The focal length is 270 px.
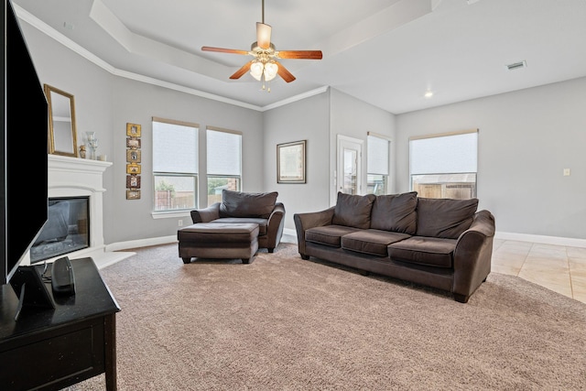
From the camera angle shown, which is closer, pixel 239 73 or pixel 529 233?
pixel 239 73

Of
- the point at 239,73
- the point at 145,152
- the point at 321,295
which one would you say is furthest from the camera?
the point at 145,152

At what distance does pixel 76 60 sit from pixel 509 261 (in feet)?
20.5

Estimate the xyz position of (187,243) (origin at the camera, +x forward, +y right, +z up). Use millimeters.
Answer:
(3432, -1330, -599)

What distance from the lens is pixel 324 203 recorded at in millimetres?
5078

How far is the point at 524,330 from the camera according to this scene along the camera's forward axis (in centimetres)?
188

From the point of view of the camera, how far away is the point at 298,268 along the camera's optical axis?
328 centimetres

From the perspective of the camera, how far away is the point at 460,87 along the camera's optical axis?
491 centimetres

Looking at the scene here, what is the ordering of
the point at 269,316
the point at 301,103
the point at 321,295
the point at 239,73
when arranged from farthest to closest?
the point at 301,103 → the point at 239,73 → the point at 321,295 → the point at 269,316

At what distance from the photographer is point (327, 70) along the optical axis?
4281 millimetres

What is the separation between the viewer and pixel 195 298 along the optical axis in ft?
7.93

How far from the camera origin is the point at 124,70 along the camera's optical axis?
424cm

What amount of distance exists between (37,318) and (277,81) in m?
4.68

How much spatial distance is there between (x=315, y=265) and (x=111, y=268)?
8.13 ft

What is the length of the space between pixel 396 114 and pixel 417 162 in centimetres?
130

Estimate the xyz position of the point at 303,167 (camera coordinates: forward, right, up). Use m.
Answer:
(5.38, 0.21, 0.56)

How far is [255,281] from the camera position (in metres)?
2.83

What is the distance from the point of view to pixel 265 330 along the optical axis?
189 centimetres

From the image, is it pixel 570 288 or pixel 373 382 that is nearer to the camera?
pixel 373 382

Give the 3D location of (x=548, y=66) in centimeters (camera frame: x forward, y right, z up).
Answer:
(406, 381, 192)

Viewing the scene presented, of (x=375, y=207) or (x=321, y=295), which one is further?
(x=375, y=207)

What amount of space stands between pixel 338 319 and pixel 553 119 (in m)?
5.43

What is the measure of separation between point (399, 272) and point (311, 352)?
1444 mm
